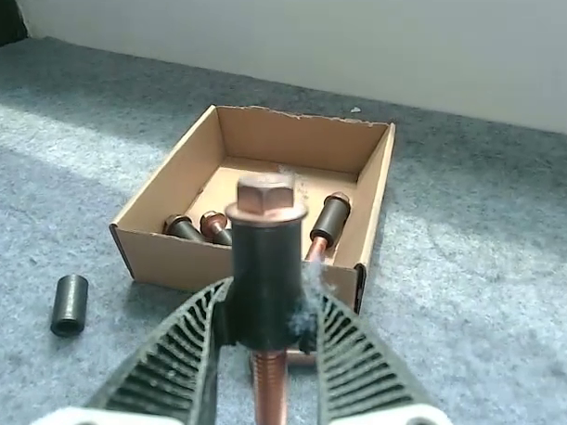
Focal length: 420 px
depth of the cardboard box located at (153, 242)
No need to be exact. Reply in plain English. Depth: 248 mm.
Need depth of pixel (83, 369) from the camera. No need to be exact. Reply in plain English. I'd say 237 mm.
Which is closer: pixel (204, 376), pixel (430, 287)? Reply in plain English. Should be pixel (204, 376).
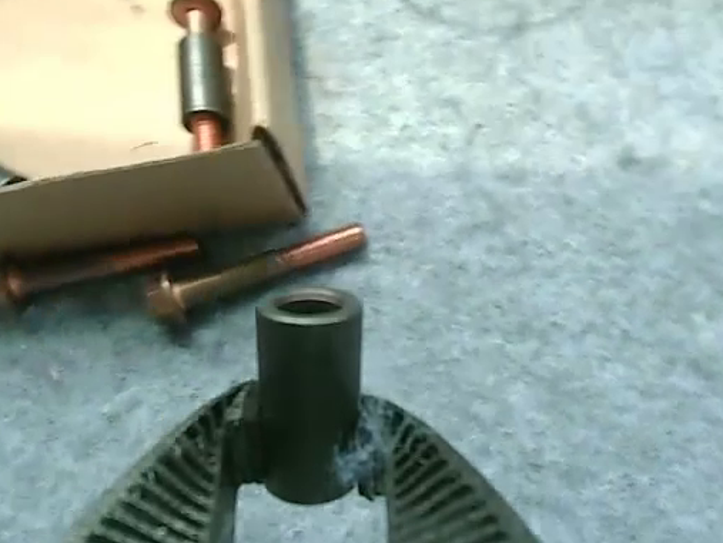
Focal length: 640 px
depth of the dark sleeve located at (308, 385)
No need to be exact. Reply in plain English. Depth: 105 mm.
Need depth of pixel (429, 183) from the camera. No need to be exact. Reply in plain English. I'd say 222 mm.
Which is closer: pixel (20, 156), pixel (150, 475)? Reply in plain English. Should be pixel (150, 475).
